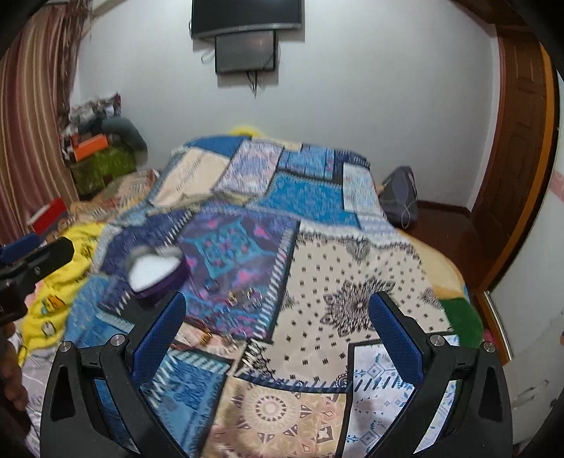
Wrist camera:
- How far into the scene is the point at (x=448, y=294), counting from the camera? Measure in centimeters. No need to be exact. Spell it out.
- Twenty-three centimetres.
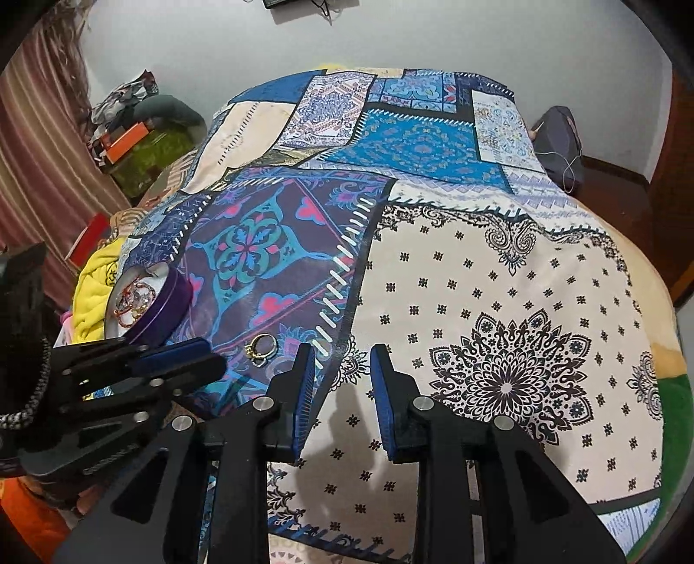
- How far into the scene is the point at (x=302, y=321), counting from the camera? Measure in centimeters. No need to be exact. Spell it out.
- Nineteen centimetres.
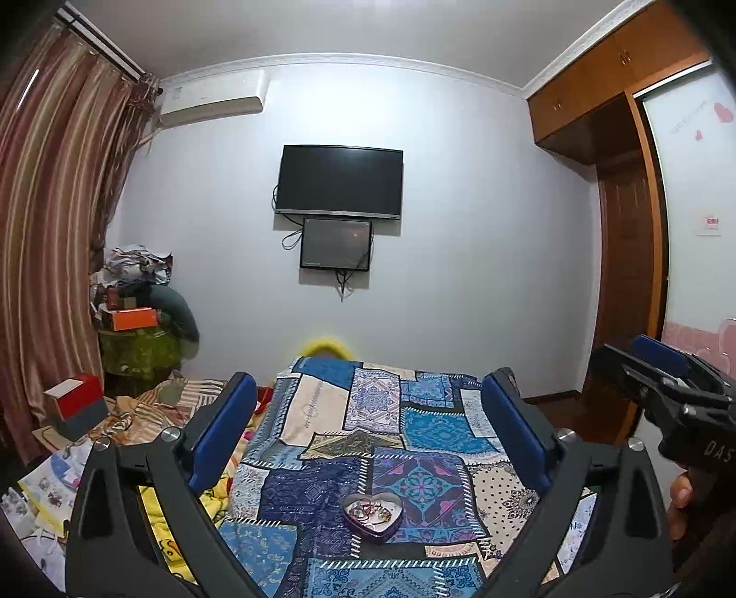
- How far into the scene is the point at (x=340, y=374), counting from the camera? Measure in centimeters. No need to be exact. Spell it out.
- Ninety-six centimetres.
